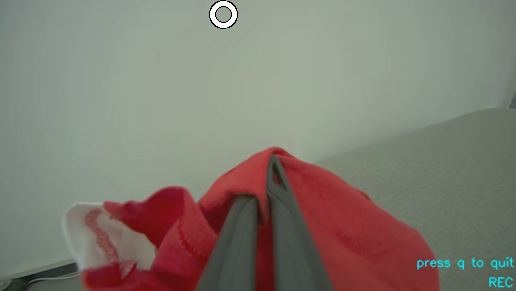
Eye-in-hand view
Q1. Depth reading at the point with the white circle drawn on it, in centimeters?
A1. around 37.2cm

